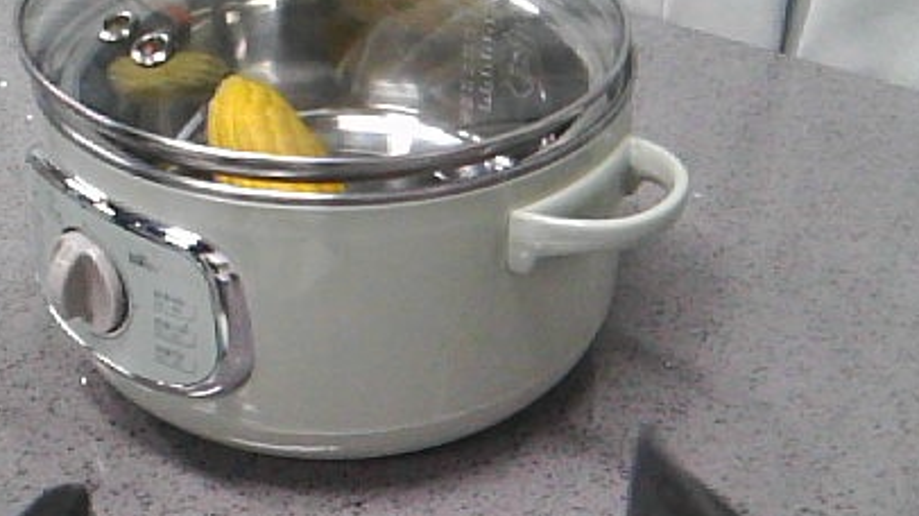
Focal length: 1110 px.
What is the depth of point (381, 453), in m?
0.419
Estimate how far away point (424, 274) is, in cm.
36.9
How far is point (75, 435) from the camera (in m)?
0.457
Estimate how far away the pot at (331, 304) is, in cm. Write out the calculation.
Physical span ≈ 23.4 cm
Edges: (33, 189), (688, 184)
Apparent span = √((688 - 33)² + (189 - 184)²) = 655 px
Distance from the camera = focal length · physical span / apparent span = 1110 · 23.4 / 655 = 39.7 cm
